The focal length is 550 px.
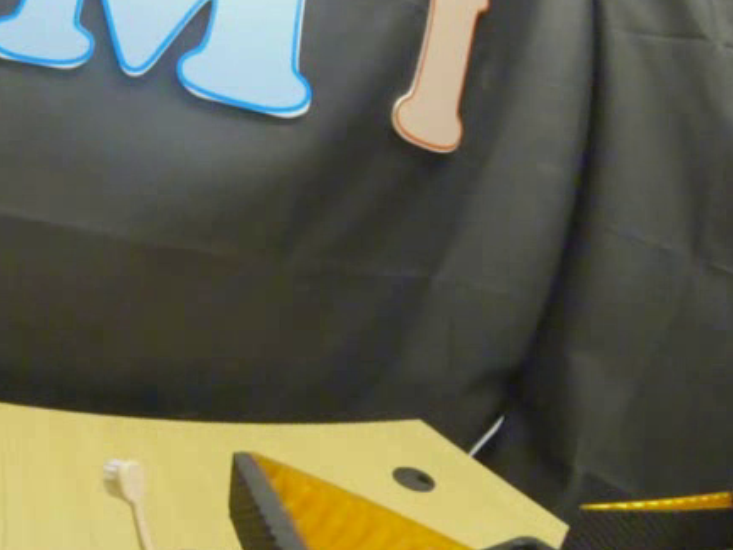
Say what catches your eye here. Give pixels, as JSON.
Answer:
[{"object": "toothbrush", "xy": [136, 527]}]

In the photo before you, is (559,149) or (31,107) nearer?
(31,107)

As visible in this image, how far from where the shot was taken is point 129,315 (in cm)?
65.0

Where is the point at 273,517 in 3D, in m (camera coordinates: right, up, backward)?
(-0.015, -0.064, -0.116)

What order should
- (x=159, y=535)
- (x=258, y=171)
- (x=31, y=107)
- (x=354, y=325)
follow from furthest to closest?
(x=354, y=325)
(x=258, y=171)
(x=31, y=107)
(x=159, y=535)

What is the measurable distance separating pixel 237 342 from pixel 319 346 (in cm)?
13.9

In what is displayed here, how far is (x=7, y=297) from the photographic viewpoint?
1.805 feet

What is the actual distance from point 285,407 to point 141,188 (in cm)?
45.0

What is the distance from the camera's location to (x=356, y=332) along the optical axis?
0.870 metres

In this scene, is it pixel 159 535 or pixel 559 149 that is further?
pixel 559 149

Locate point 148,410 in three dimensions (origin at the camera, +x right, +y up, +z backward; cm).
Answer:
(-29.2, -22.4, -70.2)

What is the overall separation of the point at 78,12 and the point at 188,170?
0.271 m

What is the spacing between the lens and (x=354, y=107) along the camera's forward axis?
765 mm

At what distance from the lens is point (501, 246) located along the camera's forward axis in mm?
1022

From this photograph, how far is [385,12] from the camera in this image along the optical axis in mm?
761

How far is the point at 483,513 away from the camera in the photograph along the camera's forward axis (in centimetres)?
60.7

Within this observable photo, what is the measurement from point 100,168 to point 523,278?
84.4cm

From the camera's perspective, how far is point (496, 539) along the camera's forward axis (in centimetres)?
55.1
